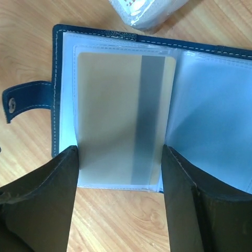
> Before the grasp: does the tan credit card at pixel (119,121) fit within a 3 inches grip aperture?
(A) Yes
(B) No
A
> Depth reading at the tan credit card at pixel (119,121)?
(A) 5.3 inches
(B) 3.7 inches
A
